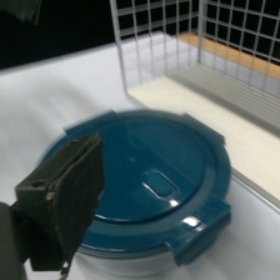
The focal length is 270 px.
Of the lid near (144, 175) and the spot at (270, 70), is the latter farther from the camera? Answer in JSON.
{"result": true}

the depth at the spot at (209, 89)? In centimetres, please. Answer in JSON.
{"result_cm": 39.7}

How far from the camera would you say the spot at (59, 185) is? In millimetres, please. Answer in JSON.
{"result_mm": 70}

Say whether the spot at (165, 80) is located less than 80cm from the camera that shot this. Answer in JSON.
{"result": true}

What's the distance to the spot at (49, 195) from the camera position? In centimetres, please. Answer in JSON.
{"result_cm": 6.7}

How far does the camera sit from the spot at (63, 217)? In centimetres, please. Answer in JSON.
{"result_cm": 7.1}

